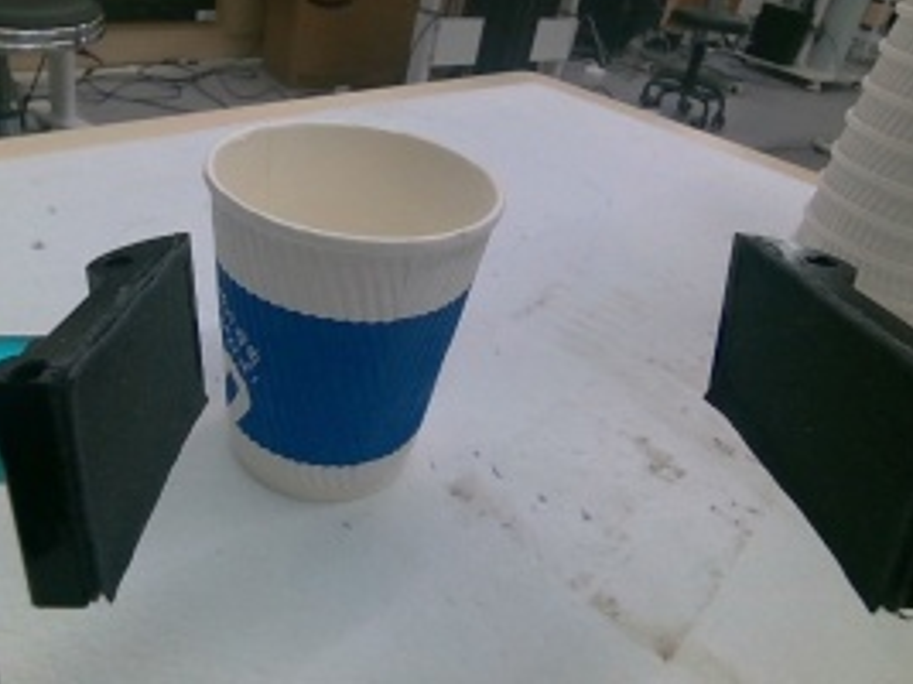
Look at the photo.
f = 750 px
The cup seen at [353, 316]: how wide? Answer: 62 mm wide.
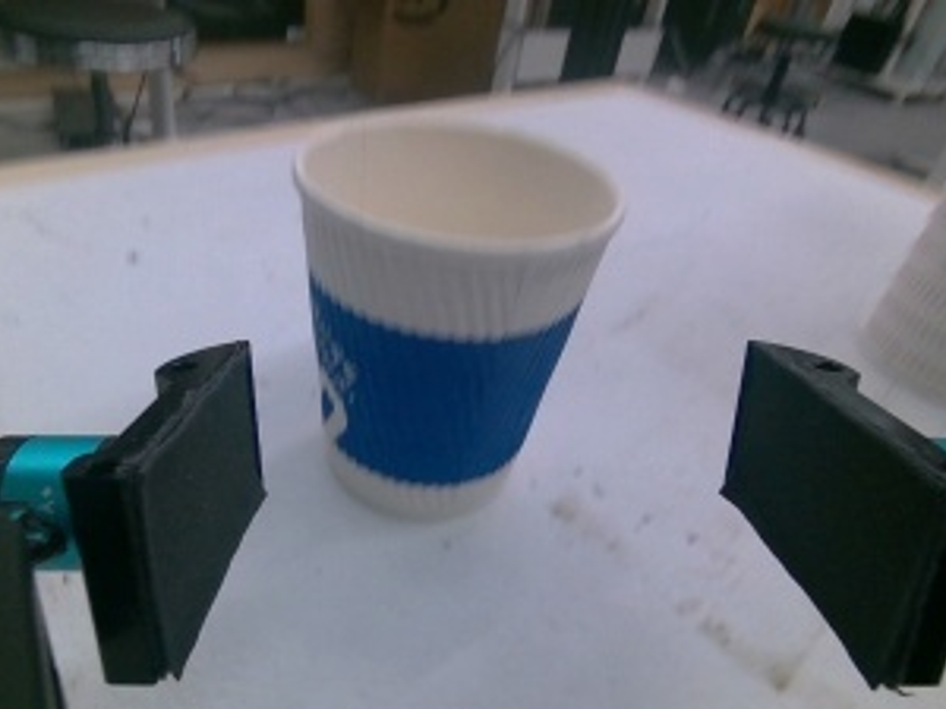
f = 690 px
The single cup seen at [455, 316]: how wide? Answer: 65 mm wide.
